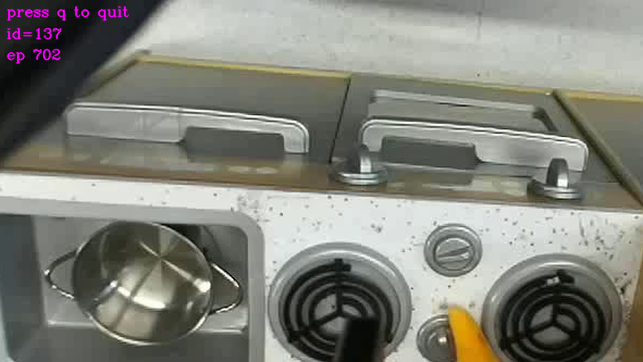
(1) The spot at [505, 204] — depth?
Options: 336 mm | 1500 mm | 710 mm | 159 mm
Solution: 710 mm
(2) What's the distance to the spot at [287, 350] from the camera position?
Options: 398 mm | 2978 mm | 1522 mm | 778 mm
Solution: 778 mm
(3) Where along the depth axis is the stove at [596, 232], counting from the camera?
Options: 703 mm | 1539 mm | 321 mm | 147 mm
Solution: 703 mm
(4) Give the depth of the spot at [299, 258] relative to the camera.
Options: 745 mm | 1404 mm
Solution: 745 mm
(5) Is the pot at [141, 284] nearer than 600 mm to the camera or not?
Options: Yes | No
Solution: No
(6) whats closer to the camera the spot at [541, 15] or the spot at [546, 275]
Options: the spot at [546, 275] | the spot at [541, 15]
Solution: the spot at [546, 275]
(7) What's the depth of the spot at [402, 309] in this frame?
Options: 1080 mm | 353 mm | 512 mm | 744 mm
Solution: 744 mm
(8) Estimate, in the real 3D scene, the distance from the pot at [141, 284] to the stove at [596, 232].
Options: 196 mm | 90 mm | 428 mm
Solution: 428 mm
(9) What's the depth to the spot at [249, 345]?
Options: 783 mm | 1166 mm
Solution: 783 mm
